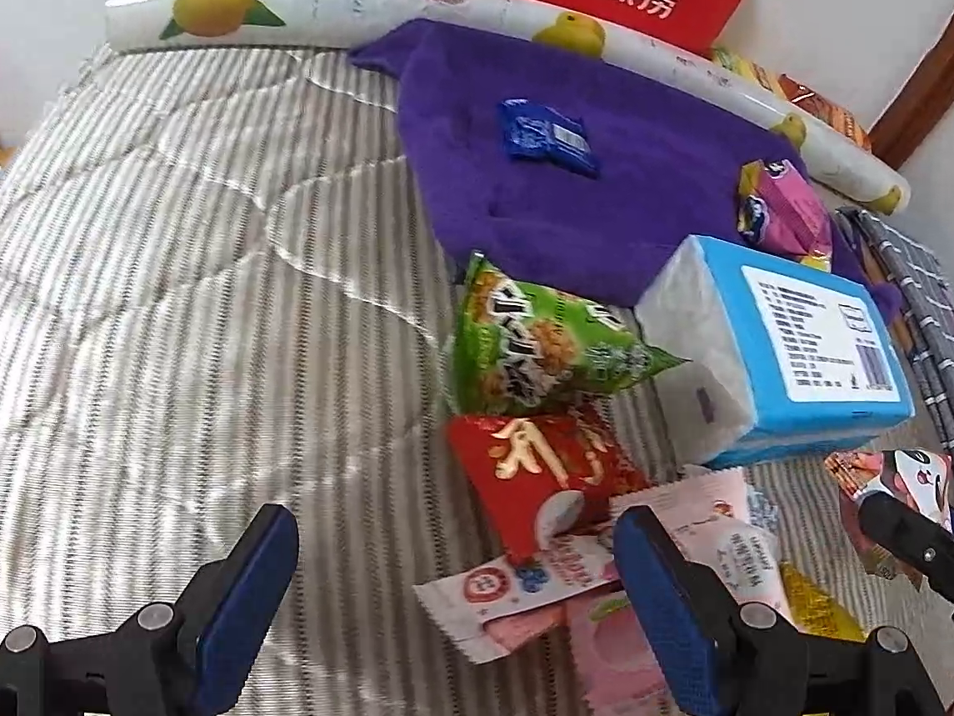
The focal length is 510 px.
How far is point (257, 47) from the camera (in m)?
0.283
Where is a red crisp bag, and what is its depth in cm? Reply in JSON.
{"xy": [531, 467], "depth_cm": 15.6}
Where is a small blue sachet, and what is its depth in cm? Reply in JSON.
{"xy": [544, 137], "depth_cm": 26.4}
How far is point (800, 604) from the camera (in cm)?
16.2
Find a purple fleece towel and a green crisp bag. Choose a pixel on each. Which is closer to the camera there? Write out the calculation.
Purple fleece towel: at (598, 200), depth ≈ 27.4 cm
Green crisp bag: at (531, 342), depth ≈ 16.5 cm
Depths: 16.5 < 27.4
Closer to the camera: green crisp bag
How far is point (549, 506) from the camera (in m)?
0.148
